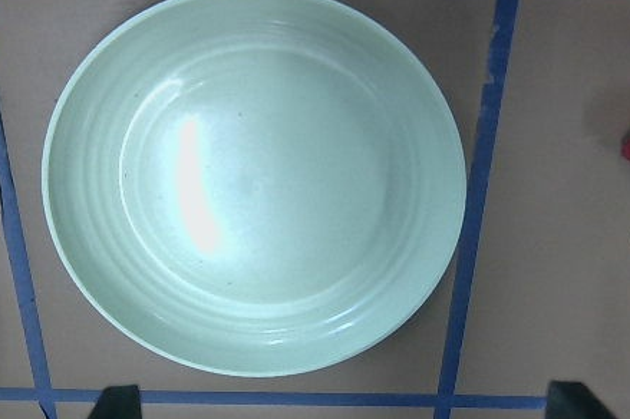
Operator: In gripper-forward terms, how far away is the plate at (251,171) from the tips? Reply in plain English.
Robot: In the gripper's forward direction, the gap from the tips to the plate at (251,171) measures 17.5 cm.
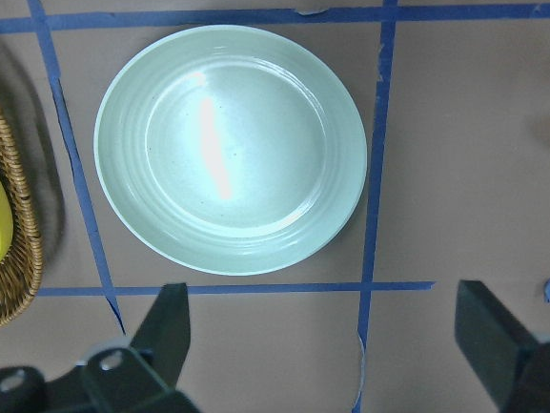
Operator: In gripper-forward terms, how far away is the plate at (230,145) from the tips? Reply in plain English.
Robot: In the gripper's forward direction, the gap from the tips to the plate at (230,145) measures 18.5 cm.
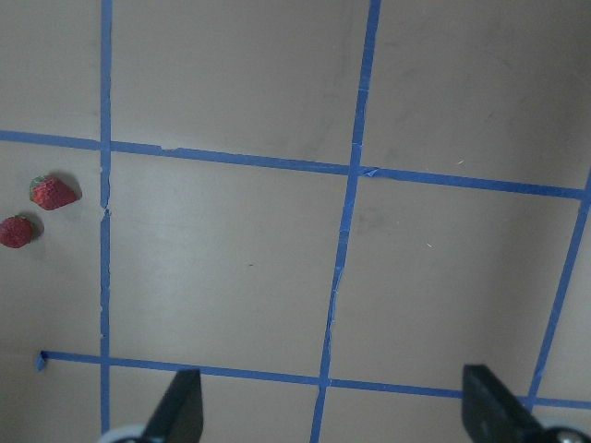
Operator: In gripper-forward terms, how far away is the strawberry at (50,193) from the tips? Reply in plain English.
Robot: In the gripper's forward direction, the gap from the tips to the strawberry at (50,193) measures 24.4 cm.
